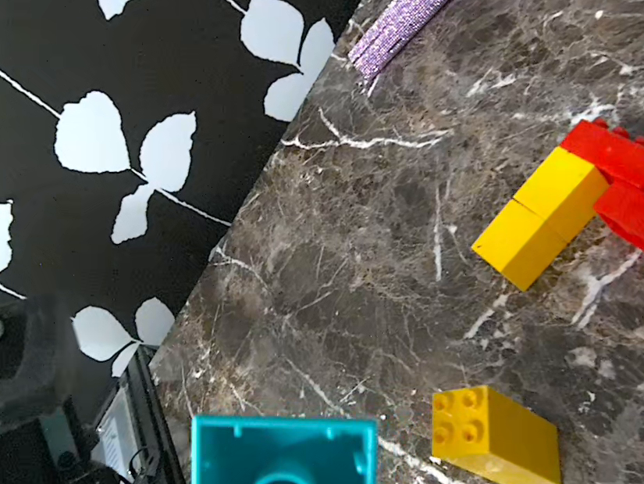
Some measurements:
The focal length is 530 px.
Seen from the camera, of the spot at 600,378 and the loose yellow brick at 496,436 the further one is the spot at 600,378.
The estimated depth of the spot at 208,300 from the camera is six hundred eighty-one millimetres.
The 3D distance between the loose yellow brick at 496,436 and the spot at 234,259 comes to four hundred sixty-five millimetres.
In this image, the depth of the spot at 77,4 is roughly six hundred twelve millimetres.
The camera sees the spot at 410,150 at a depth of five hundred ten millimetres.
The distance from the spot at 150,194 to the spot at 410,150 is three hundred eighty-three millimetres.
